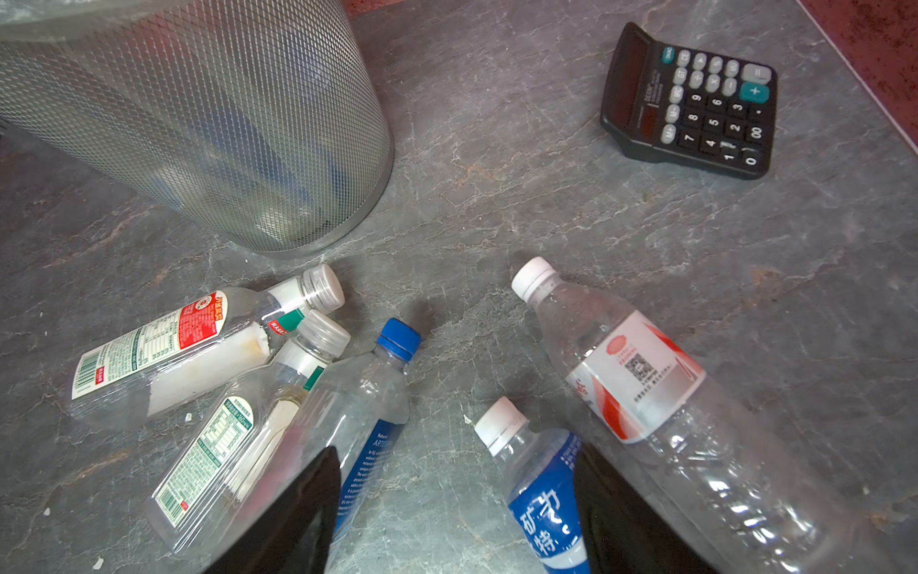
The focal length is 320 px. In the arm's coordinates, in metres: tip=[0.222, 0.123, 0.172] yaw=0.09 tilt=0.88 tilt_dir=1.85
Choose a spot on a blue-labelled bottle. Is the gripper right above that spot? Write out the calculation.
Blue-labelled bottle: at (537, 459)
Spot straight below the gripper: (493, 439)
Offset right in the image ≈ 0.026 m
Offset up in the image ≈ -0.009 m
Image right, in the arm's axes = (cos(yaw), sin(yaw)) = (cos(0.09), sin(0.09)) = (0.996, 0.090)
Image up, in the arm's axes = (-sin(yaw), cos(yaw)) = (-0.090, 0.996)
Move = offset right × image right + offset up × image up = 0.026 × (0.996, 0.090) + (-0.009) × (-0.090, 0.996) = (0.027, -0.007) m
New position = tip + move = (0.222, 0.123) + (0.027, -0.007) = (0.249, 0.116) m
Length of the move = √(0.027² + (-0.007)²) = 0.028 m
Lined up (within 0.02 m)? 0.028 ≥ 0.02, so no
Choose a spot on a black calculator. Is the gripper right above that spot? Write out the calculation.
Black calculator: at (690, 104)
Spot straight below the gripper: (493, 439)
Offset right in the image ≈ 0.186 m
Offset up in the image ≈ 0.250 m
Image right, in the arm's axes = (cos(yaw), sin(yaw)) = (cos(0.09), sin(0.09)) = (0.996, 0.090)
Image up, in the arm's axes = (-sin(yaw), cos(yaw)) = (-0.090, 0.996)
Move = offset right × image right + offset up × image up = 0.186 × (0.996, 0.090) + 0.250 × (-0.090, 0.996) = (0.163, 0.266) m
New position = tip + move = (0.222, 0.123) + (0.163, 0.266) = (0.385, 0.389) m
Length of the move = √(0.163² + 0.266²) = 0.312 m
Lined up (within 0.02 m)? 0.312 ≥ 0.02, so no
